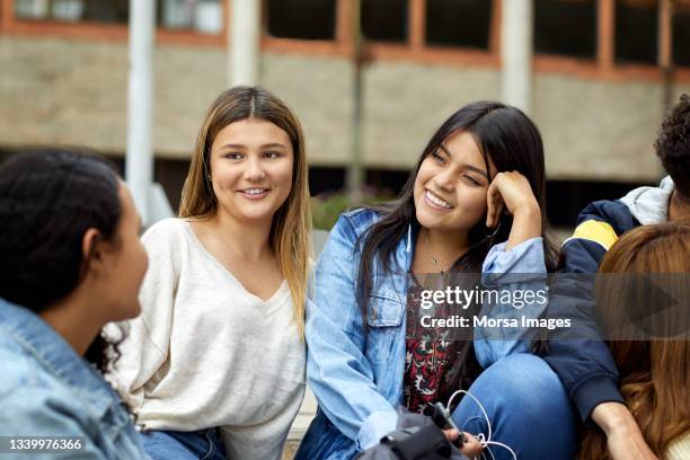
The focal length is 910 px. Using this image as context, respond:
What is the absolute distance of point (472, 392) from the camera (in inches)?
92.8

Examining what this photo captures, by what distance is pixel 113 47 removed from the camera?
1739cm

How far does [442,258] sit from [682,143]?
0.77m

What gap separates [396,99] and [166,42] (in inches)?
181

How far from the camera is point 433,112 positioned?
18.1 meters

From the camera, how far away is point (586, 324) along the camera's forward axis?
2441 mm

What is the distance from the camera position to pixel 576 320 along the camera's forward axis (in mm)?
2453

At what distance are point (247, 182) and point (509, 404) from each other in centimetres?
95

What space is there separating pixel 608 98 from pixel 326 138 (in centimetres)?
605

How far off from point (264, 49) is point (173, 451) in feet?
52.2

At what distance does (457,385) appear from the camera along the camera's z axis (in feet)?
8.35

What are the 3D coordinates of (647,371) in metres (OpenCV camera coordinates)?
(0.78, 0.36, 2.34)

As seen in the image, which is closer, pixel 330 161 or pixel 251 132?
pixel 251 132

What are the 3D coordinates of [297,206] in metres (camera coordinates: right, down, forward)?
(-0.14, -0.07, 2.75)

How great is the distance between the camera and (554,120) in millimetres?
18578

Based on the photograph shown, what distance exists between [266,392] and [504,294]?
0.71 metres

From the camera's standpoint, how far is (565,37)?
19172mm

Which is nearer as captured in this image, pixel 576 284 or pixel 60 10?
pixel 576 284

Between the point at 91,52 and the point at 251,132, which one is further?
the point at 91,52

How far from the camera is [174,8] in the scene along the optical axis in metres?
18.0

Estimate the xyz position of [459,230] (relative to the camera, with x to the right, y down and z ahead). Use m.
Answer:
(0.34, 0.00, 2.73)
